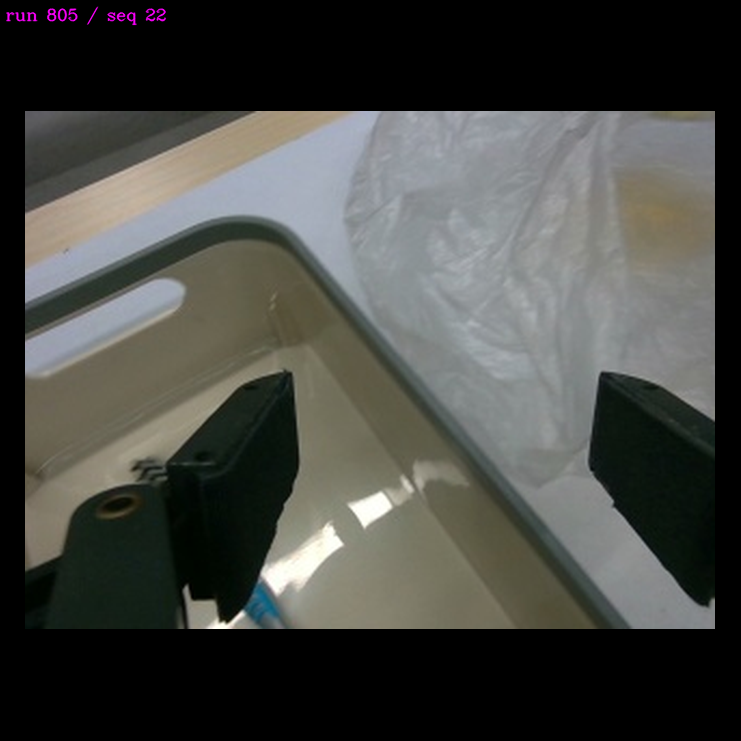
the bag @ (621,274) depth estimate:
29 cm
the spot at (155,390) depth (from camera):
27 cm
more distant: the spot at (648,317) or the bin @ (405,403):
the spot at (648,317)
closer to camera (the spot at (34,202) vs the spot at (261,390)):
the spot at (261,390)
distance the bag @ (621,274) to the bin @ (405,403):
20 cm
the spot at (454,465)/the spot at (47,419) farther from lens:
the spot at (47,419)
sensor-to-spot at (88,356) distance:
24 cm
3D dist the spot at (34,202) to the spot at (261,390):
185 cm
